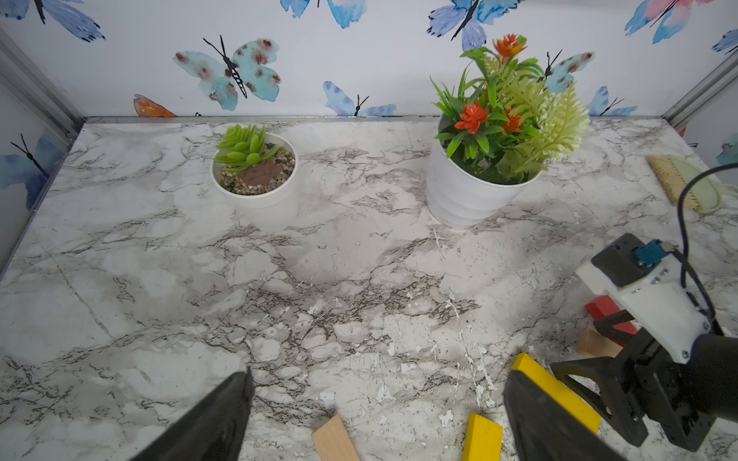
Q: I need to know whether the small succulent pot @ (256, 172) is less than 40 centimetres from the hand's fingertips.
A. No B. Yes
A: B.
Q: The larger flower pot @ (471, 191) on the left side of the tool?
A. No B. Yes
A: A.
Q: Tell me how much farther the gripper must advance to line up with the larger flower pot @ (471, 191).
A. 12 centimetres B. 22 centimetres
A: B.
